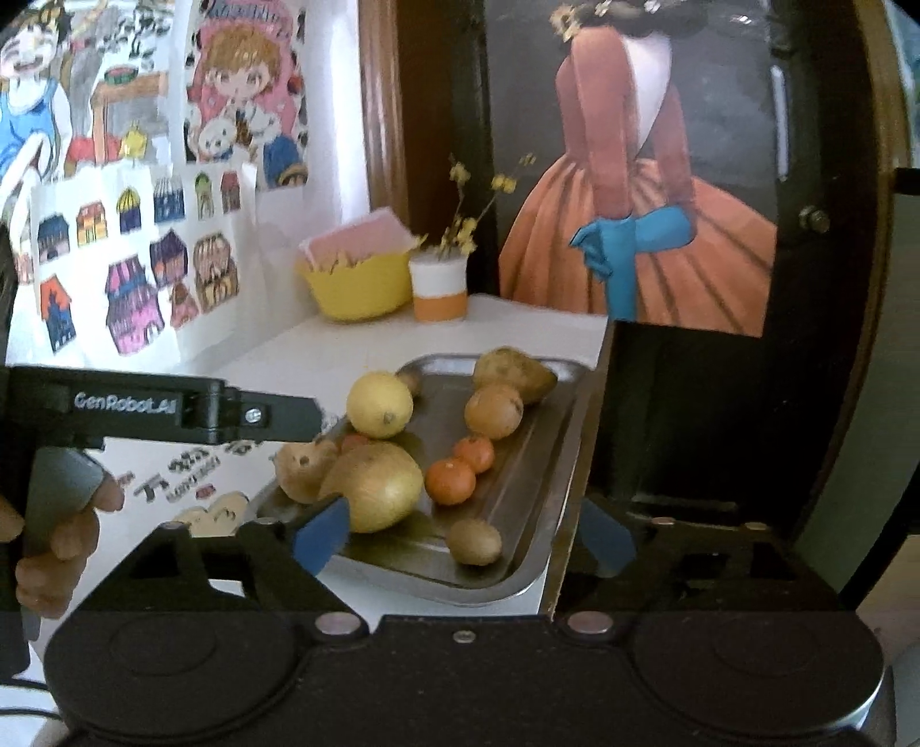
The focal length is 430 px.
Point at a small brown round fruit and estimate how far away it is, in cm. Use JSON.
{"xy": [474, 543], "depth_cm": 22.0}
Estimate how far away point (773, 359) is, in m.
0.78
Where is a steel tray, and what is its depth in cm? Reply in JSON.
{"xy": [522, 496], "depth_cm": 28.0}
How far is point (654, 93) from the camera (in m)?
0.62
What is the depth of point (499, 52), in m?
0.69
